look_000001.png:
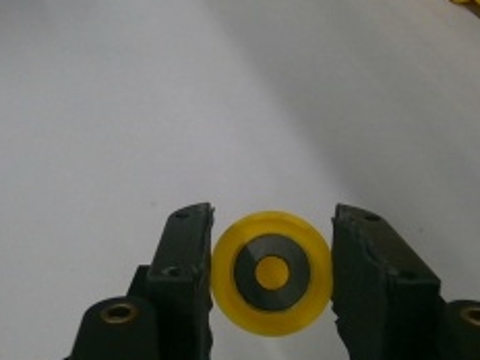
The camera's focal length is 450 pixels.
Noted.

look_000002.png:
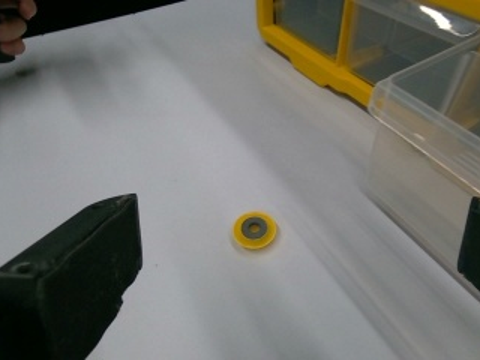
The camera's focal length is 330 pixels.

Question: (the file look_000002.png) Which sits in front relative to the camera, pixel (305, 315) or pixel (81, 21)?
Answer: Pixel (305, 315)

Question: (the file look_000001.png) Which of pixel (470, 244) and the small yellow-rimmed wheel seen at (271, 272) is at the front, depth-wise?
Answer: The small yellow-rimmed wheel seen at (271, 272)

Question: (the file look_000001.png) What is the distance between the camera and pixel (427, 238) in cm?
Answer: 16.9 centimetres

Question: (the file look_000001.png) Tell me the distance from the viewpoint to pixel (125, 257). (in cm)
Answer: 17.2 centimetres

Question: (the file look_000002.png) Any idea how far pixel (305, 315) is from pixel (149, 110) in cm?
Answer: 24.6 centimetres

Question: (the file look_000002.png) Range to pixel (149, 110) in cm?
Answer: 33.5 centimetres

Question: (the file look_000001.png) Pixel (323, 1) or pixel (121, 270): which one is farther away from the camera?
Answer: Pixel (323, 1)

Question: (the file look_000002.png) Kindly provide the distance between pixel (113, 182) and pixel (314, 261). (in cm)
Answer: 17.1 centimetres

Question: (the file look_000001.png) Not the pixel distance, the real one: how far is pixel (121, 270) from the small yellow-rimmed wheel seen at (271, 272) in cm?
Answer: 9.8 centimetres

